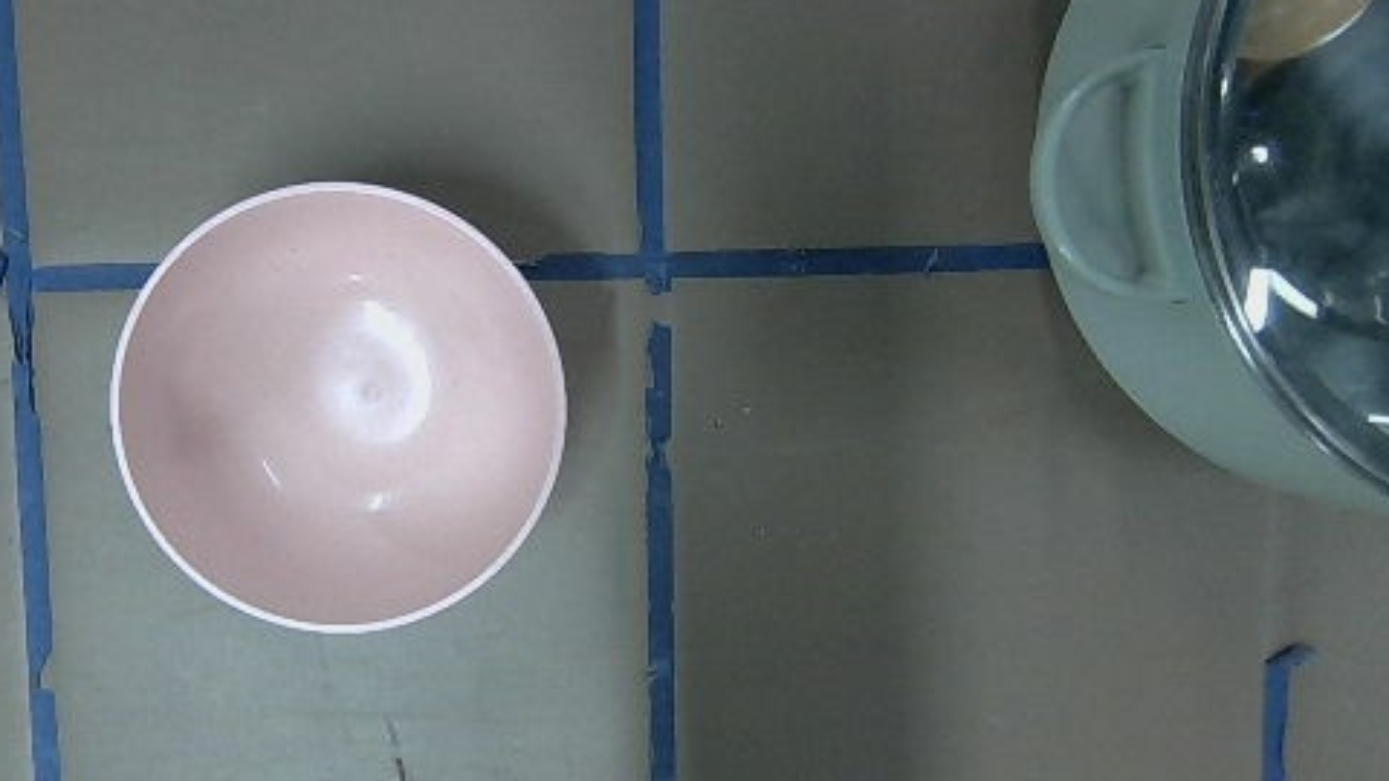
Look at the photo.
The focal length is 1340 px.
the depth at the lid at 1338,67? It's 46.0 centimeters away.
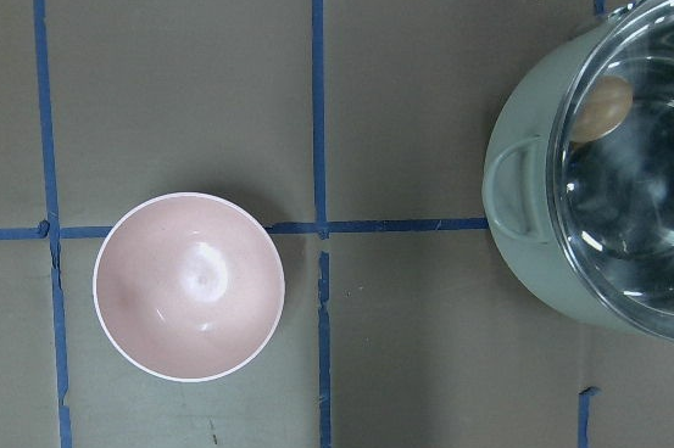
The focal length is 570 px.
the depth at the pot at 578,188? It's 46.5 centimeters away.
